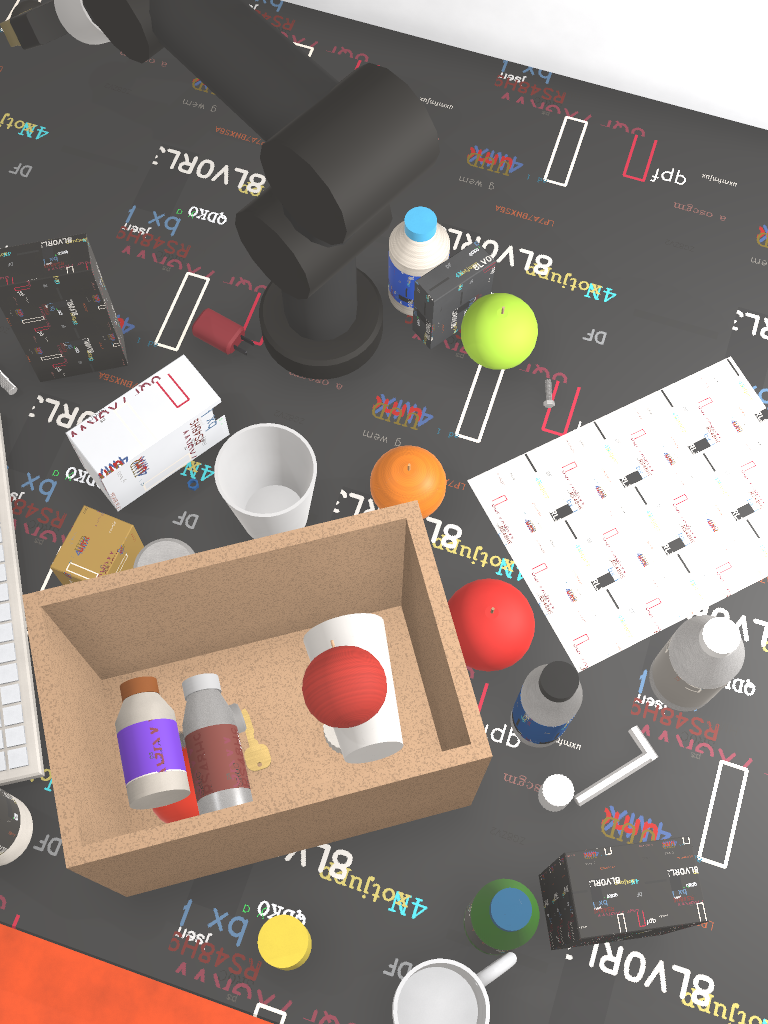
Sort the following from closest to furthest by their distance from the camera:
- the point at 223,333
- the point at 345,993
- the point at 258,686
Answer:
the point at 345,993
the point at 258,686
the point at 223,333

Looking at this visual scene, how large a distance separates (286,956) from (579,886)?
0.244 metres

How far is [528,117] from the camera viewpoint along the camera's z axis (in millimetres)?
1354

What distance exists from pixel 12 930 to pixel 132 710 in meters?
0.852

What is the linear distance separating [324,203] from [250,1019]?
1.145 m

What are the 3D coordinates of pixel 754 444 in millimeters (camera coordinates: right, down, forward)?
(357, -65, 1210)

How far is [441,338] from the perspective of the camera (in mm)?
1242

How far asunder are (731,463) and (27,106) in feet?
2.729

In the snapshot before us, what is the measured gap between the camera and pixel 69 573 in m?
1.058

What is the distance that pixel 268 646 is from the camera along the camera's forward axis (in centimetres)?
113.0

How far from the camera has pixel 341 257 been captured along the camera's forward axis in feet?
3.508

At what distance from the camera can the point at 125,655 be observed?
107.1cm

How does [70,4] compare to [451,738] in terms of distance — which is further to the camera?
[70,4]

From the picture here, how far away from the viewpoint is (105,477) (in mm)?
1112

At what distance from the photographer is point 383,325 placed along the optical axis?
1.257 m

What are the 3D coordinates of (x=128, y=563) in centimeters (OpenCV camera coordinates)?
(-22.4, 4.5, 110.1)

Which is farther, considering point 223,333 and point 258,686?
point 223,333
